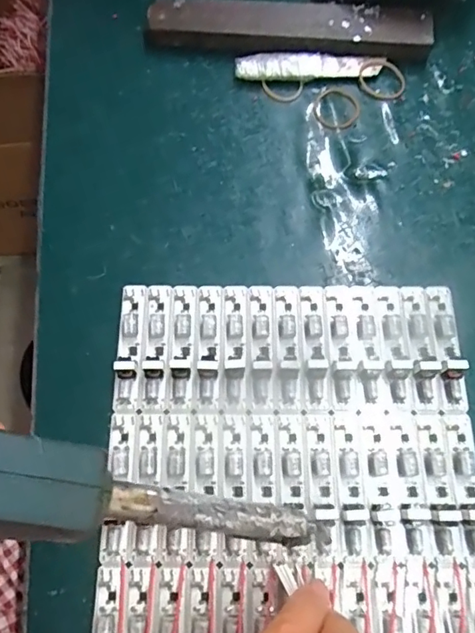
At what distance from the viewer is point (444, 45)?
36.4 centimetres

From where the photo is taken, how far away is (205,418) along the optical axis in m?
0.276

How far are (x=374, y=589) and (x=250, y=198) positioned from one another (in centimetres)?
22.7

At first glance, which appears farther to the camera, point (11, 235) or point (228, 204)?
point (11, 235)

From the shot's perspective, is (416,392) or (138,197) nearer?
(416,392)

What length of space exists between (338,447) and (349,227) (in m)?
0.134

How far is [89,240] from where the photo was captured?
0.314 m

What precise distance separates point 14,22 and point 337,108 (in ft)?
2.039

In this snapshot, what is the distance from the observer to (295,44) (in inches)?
13.65

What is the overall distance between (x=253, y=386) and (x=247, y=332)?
31 mm

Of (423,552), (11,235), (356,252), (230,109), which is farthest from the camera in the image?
(11,235)

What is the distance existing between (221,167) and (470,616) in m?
0.283

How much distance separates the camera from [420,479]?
263 mm

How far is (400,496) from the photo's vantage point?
10.28 inches

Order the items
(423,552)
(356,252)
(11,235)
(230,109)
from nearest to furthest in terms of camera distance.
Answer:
(423,552) < (356,252) < (230,109) < (11,235)

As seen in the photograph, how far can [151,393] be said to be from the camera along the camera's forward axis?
0.902 ft

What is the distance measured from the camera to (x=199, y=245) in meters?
0.313

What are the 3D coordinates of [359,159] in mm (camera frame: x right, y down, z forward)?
(80, -102, 332)

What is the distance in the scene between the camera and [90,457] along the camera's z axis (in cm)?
16.3

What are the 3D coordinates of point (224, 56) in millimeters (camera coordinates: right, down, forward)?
(-9, -182, 355)

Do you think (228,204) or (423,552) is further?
(228,204)

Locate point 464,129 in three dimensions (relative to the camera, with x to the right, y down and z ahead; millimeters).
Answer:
(151, -125, 340)

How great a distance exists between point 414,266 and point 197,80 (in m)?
0.196
